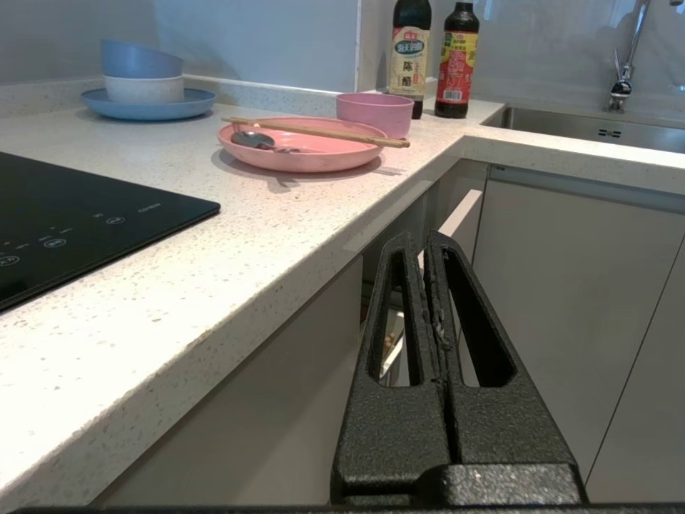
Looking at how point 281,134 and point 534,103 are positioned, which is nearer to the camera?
point 281,134

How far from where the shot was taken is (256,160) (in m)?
0.487

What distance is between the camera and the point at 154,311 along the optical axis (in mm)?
257

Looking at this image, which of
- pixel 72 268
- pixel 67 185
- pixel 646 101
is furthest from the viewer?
pixel 646 101

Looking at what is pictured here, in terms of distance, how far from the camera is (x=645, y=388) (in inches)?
31.86

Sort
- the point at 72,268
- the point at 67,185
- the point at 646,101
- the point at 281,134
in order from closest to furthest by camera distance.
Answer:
the point at 72,268
the point at 67,185
the point at 281,134
the point at 646,101

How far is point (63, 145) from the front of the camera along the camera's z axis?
54.6 centimetres

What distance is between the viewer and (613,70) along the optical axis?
1.083 meters

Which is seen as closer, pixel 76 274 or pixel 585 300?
pixel 76 274

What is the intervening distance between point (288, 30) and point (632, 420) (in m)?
0.940

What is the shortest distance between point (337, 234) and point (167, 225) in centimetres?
12.3

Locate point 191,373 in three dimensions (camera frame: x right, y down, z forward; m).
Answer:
(-0.077, 0.059, 0.241)

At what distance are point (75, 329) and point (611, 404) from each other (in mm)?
922

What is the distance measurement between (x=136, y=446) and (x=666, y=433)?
0.965m

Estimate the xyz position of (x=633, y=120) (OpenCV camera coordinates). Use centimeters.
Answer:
(66.9, -31.5, 102.6)

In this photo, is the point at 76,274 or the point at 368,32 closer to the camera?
the point at 76,274

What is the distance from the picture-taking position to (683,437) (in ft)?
2.673

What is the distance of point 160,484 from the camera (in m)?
0.275

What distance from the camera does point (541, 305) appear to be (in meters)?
0.824

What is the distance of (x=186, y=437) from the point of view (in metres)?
0.287

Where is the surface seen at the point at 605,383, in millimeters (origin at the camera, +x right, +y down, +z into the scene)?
(493, 238, 838)

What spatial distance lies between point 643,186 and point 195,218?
63.5cm

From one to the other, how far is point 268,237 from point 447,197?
1.716 ft
